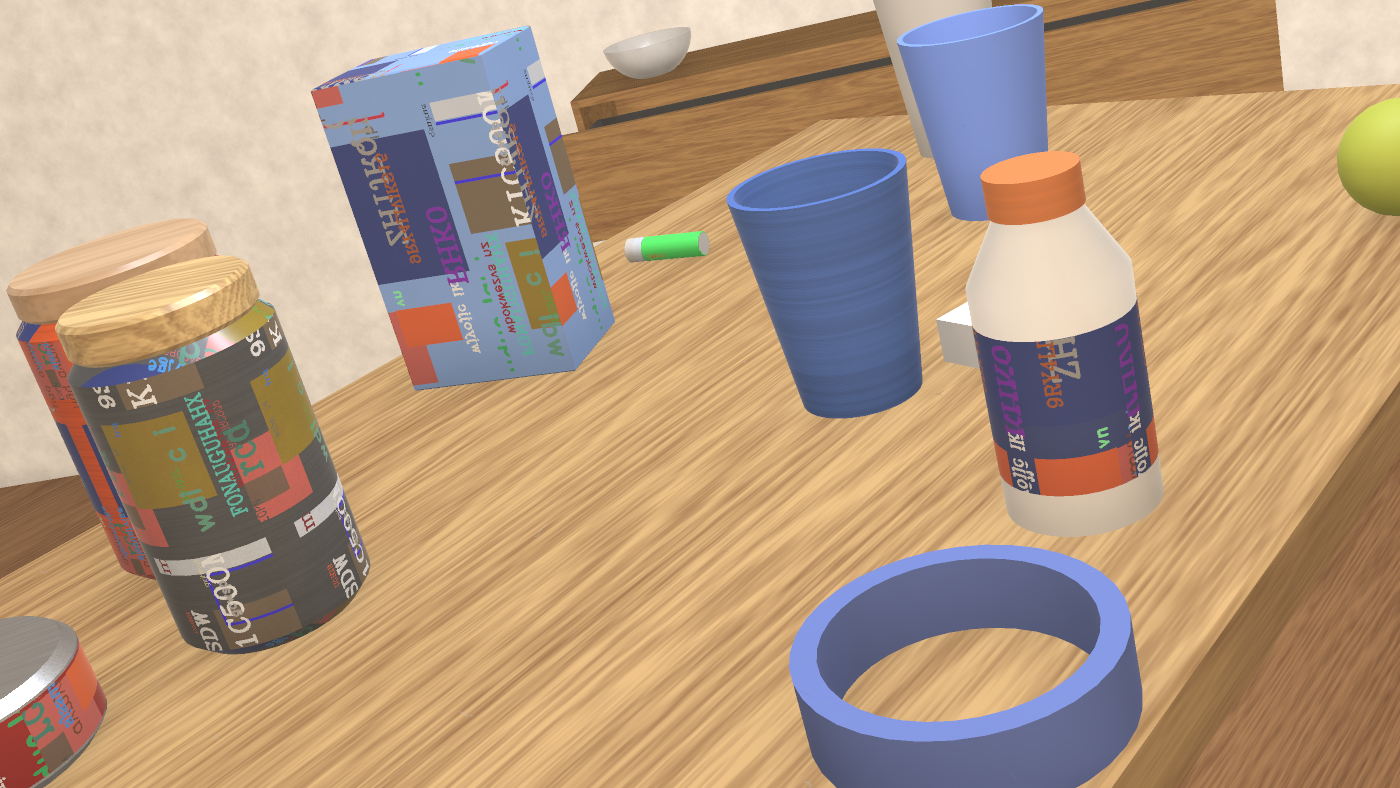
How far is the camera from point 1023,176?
0.440 metres

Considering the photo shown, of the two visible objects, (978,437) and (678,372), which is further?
(678,372)

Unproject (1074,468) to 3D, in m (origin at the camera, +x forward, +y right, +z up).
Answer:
(0.459, 0.117, -0.023)

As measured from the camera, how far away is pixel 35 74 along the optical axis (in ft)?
9.942

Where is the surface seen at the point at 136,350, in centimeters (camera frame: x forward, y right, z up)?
(48.6, -18.7, 1.4)

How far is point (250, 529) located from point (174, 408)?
5.1 cm

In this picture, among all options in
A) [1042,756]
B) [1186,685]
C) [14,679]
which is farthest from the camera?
[14,679]

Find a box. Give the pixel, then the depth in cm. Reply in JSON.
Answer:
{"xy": [468, 209], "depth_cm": 70.0}

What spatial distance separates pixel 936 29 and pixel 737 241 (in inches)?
6.46

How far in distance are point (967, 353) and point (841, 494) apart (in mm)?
109

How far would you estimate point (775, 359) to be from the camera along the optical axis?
67.2 centimetres

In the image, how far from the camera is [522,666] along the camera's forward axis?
0.479 m

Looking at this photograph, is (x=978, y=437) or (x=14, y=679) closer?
(x=14, y=679)

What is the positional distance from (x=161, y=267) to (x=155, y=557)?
11.9 centimetres

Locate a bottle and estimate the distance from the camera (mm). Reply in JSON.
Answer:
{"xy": [1061, 354], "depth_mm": 443}

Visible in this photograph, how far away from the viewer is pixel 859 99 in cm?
171.4

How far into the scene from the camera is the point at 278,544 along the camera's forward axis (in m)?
0.519

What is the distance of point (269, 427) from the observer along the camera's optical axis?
511 mm

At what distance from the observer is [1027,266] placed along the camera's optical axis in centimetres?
44.1
